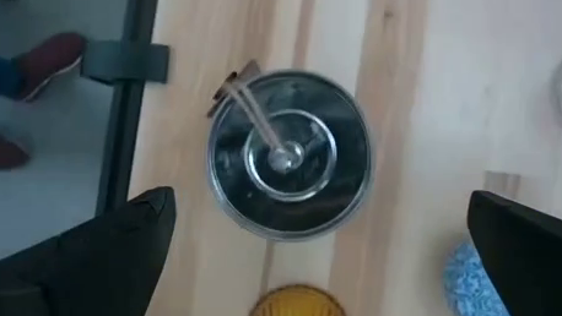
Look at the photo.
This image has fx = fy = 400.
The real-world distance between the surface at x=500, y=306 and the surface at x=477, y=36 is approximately 16.6 centimeters.
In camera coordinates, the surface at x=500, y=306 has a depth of 21.9 centimeters.
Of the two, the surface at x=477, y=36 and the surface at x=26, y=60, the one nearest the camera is the surface at x=477, y=36.
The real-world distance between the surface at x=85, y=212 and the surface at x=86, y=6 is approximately 54.4 centimeters.
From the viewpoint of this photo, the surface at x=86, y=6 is 104.4 centimeters away.
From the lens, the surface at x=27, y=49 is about 106.5 centimeters away.
